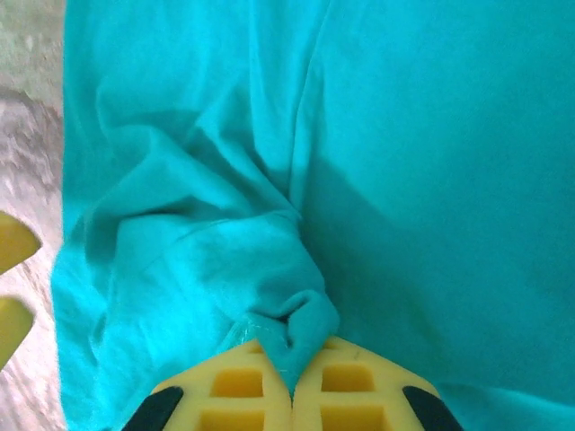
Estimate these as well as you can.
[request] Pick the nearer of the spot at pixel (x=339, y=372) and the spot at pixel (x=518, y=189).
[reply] the spot at pixel (x=339, y=372)
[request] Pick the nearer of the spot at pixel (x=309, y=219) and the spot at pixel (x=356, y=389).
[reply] the spot at pixel (x=356, y=389)
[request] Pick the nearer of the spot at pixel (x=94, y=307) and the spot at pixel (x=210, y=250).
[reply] the spot at pixel (x=210, y=250)
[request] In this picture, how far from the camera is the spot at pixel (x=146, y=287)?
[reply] 145mm
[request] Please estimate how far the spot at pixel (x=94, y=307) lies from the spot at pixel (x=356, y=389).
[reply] 178mm
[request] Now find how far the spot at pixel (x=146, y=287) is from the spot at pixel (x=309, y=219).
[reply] 74mm
